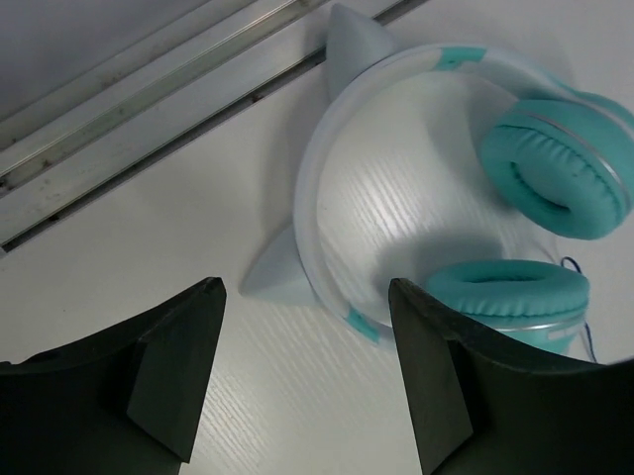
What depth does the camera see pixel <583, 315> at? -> Somewhere near 20.2 cm.
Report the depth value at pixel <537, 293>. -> Maybe 19.4 cm.
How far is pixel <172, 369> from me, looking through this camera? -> I'd say 10.0 cm.
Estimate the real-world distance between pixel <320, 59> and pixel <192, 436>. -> Best guess: 19.2 cm.
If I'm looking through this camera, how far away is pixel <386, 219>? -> Roughly 24.1 cm.
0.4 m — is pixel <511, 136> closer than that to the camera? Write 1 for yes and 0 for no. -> 1
